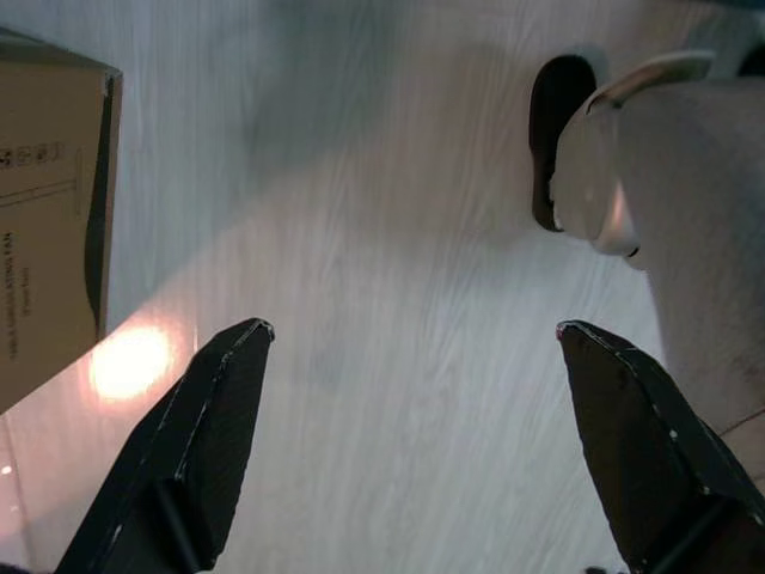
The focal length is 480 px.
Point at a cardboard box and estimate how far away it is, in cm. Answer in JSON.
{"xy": [48, 203], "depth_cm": 52.5}
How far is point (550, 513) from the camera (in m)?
0.781
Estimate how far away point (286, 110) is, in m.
0.560
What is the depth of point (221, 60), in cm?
54.5
